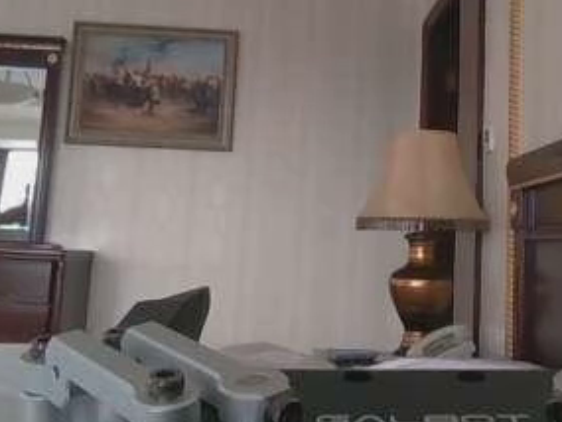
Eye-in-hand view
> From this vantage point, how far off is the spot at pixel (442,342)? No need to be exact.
219 centimetres
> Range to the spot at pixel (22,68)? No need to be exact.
381 centimetres
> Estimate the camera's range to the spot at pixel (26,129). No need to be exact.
379 centimetres
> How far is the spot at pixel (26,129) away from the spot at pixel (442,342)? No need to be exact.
243 centimetres
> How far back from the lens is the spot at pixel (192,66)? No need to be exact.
385 centimetres
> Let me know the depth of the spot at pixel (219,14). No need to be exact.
387 centimetres
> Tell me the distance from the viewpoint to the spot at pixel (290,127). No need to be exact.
384 centimetres
